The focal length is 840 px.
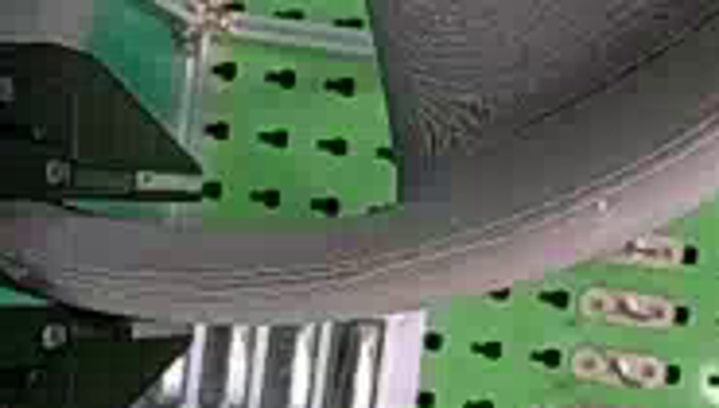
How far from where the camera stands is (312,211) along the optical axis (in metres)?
0.72

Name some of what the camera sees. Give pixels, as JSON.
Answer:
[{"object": "wheel", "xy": [483, 223]}]

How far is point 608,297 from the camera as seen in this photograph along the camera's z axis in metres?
0.67

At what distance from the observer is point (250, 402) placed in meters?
0.56

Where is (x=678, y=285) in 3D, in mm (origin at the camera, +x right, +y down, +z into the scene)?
(260, 66, 653)

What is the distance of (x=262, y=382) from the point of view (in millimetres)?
565

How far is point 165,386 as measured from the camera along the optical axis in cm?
57.9

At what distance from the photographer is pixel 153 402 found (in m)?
0.58

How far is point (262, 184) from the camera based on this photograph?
73.2 centimetres

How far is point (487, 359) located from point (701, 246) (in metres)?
0.20

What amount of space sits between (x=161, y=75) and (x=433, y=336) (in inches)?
11.62

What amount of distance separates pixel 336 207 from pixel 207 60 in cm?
15.9

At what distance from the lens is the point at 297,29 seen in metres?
0.71

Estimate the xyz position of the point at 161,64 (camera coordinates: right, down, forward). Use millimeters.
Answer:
(-147, -106, 697)
